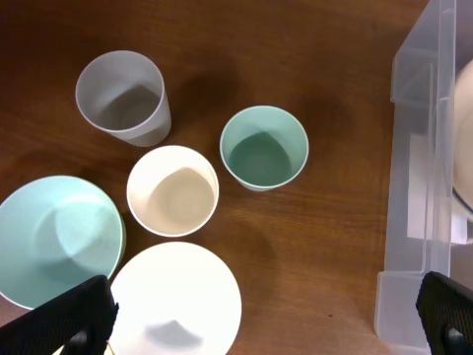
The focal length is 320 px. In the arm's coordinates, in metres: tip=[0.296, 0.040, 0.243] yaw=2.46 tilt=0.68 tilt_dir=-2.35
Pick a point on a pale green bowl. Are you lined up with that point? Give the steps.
Pale green bowl: pixel (55, 230)
Going straight down, the gripper lands at: (249, 262)
Gap right in the image ≈ -0.202 m
Gap up in the image ≈ 0.030 m
Image right, in the arm's axes = (cos(yaw), sin(yaw)) = (cos(2.46), sin(2.46)) = (-0.777, 0.630)
Image up, in the arm's axes = (-sin(yaw), cos(yaw)) = (-0.630, -0.777)
Move = gap right × image right + gap up × image up = -0.202 × (-0.777, 0.630) + 0.030 × (-0.630, -0.777) = (0.138, -0.151) m
New position = tip + move = (0.296, 0.040) + (0.138, -0.151) = (0.434, -0.111) m
Distance to move = √(0.138² + (-0.151)²) = 0.205 m
Lined up (within 0.02 m)? 0.205 ≥ 0.02, so no
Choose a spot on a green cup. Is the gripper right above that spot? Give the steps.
Green cup: pixel (263, 137)
Going straight down, the gripper lands at: (249, 262)
Gap right in the image ≈ 0.012 m
Gap up in the image ≈ 0.133 m
Image right, in the arm's axes = (cos(yaw), sin(yaw)) = (cos(2.46), sin(2.46)) = (-0.777, 0.630)
Image up, in the arm's axes = (-sin(yaw), cos(yaw)) = (-0.630, -0.777)
Move = gap right × image right + gap up × image up = 0.012 × (-0.777, 0.630) + 0.133 × (-0.630, -0.777) = (-0.093, -0.096) m
New position = tip + move = (0.296, 0.040) + (-0.093, -0.096) = (0.203, -0.056) m
Distance to move = √((-0.093)² + (-0.096)²) = 0.134 m
Lined up (within 0.02 m)? 0.134 ≥ 0.02, so no
